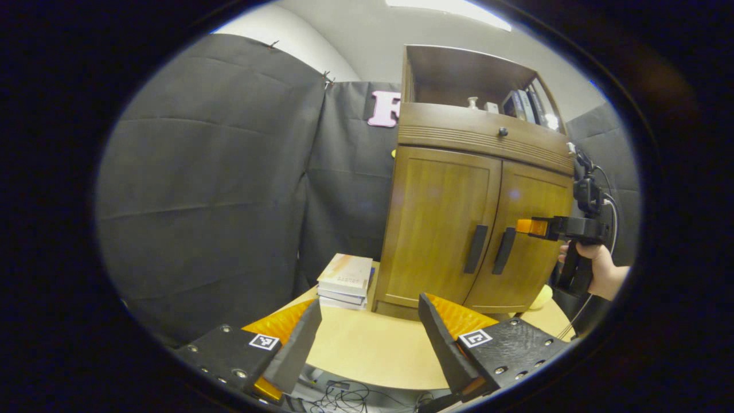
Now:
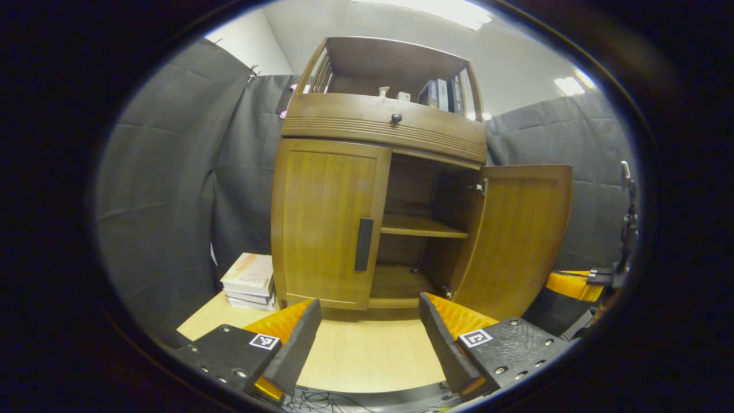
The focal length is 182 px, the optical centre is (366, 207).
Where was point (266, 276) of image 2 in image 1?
[364, 277]
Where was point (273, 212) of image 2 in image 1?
[391, 216]
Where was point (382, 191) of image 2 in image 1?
[493, 200]
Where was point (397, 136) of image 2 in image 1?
[504, 149]
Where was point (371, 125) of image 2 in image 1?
[481, 137]
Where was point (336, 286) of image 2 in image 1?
[440, 288]
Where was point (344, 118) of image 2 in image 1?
[457, 129]
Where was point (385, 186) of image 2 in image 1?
[496, 195]
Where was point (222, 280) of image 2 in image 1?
[319, 279]
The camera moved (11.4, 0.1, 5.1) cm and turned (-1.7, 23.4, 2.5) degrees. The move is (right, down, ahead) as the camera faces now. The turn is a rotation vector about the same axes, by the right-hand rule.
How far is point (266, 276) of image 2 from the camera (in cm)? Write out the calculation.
In image 1: (364, 277)
Lens distortion: too large to triangulate
Estimated depth ≈ 56.1 cm
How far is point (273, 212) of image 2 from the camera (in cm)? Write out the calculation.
In image 1: (391, 216)
Lens distortion: too large to triangulate
Estimated depth ≈ 45.0 cm
